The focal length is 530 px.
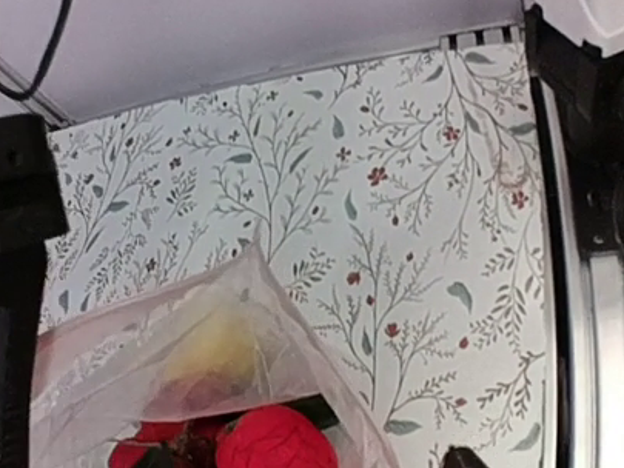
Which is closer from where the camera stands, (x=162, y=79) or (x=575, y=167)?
(x=575, y=167)

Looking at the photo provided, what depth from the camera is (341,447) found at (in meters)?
0.368

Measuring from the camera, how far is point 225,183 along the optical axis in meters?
0.539

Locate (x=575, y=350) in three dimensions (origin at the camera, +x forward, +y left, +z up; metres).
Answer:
(0.330, -0.183, -0.083)

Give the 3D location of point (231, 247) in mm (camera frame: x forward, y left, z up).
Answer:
(497, 76, -13)

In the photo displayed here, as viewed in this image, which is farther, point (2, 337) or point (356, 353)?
point (356, 353)

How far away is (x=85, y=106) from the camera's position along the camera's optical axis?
778 millimetres

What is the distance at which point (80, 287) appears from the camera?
0.563 m

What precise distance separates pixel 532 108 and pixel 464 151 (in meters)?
0.075

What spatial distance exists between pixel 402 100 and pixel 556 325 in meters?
0.260

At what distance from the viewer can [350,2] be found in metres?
0.552

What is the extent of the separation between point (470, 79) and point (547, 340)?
0.258m

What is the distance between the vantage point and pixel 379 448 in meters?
0.358

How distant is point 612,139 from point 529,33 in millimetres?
94

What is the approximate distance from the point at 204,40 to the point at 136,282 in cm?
31.8

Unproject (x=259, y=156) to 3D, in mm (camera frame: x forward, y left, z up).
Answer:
(536, 54, 80)

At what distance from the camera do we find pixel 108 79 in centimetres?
71.3

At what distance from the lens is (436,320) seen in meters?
0.385

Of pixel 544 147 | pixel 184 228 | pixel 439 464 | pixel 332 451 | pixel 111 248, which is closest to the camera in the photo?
pixel 332 451

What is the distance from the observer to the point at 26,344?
0.126 meters

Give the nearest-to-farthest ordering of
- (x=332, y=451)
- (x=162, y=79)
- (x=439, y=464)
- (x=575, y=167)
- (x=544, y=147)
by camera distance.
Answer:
(x=332, y=451)
(x=439, y=464)
(x=575, y=167)
(x=544, y=147)
(x=162, y=79)

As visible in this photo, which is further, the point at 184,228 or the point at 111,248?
the point at 111,248
